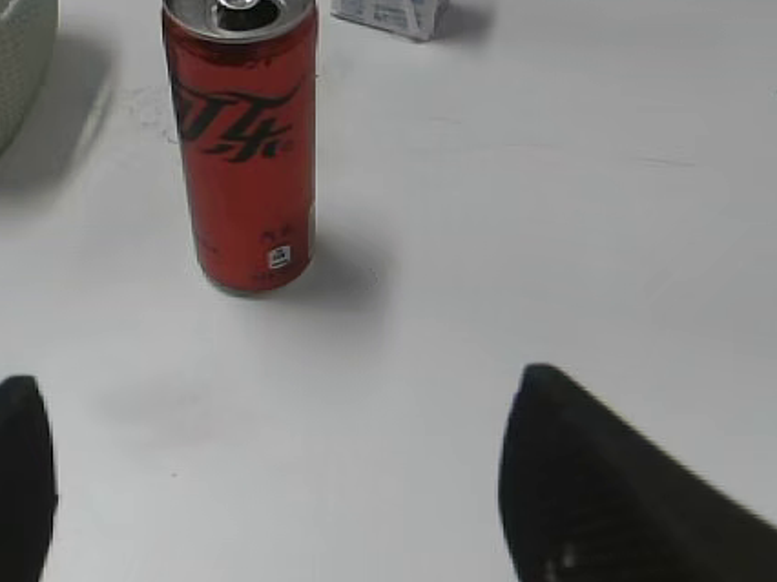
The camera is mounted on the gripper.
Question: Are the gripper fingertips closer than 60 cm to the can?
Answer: yes

